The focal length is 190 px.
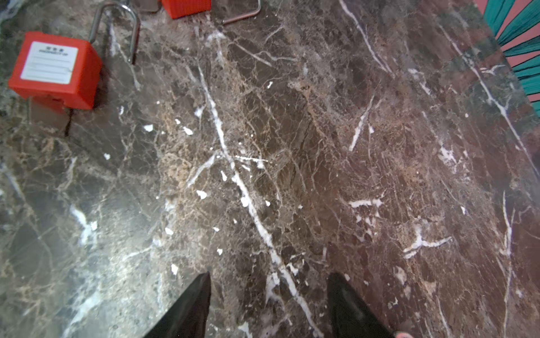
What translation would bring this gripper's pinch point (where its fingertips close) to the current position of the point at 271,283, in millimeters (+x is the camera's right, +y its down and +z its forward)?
(4, 33, 61)

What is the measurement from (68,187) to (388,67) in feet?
1.178

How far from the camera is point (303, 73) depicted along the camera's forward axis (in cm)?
21.7

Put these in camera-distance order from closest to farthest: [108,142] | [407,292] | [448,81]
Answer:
[108,142] < [407,292] < [448,81]

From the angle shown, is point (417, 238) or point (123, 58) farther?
point (417, 238)

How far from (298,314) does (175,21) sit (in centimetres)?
28.1

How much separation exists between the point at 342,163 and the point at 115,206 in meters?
0.204

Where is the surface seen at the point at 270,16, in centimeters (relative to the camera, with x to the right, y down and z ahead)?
(0.4, -17.5, 22.7)

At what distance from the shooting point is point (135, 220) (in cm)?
14.3

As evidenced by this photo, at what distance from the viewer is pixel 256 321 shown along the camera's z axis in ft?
0.478

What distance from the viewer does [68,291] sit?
0.124 m

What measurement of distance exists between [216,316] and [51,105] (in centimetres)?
19.3

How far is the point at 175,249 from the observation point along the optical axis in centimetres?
14.4

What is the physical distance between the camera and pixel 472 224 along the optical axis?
0.734 feet

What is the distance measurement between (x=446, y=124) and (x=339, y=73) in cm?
16.4

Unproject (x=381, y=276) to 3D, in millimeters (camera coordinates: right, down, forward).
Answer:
(108, 91, 180)

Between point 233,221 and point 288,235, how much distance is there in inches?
1.93

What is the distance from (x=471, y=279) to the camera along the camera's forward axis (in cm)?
20.4

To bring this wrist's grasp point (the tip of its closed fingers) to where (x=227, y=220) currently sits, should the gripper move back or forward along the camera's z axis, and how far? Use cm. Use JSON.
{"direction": "forward", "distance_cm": 6.4}

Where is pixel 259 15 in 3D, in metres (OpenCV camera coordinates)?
(-0.009, -0.174, 0.223)

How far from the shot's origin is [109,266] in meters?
0.132

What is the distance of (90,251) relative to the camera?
132mm

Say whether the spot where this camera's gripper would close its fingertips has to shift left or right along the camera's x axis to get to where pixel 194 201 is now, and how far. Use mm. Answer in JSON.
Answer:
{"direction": "left", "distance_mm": 59}

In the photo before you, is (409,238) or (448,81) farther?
(448,81)

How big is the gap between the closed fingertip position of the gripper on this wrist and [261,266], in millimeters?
65

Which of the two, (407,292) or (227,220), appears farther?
(407,292)

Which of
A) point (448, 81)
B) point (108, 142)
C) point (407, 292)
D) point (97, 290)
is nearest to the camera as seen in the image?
point (97, 290)
